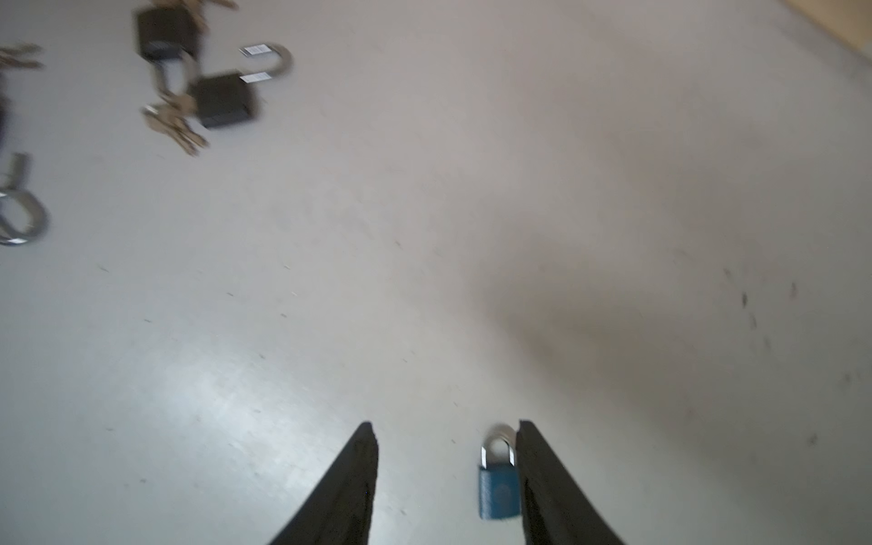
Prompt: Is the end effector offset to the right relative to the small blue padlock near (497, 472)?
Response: no

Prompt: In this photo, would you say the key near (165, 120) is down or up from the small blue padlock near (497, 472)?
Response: up

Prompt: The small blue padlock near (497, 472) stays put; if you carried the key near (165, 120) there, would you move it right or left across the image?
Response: right

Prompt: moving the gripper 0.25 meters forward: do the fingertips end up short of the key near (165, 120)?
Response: no

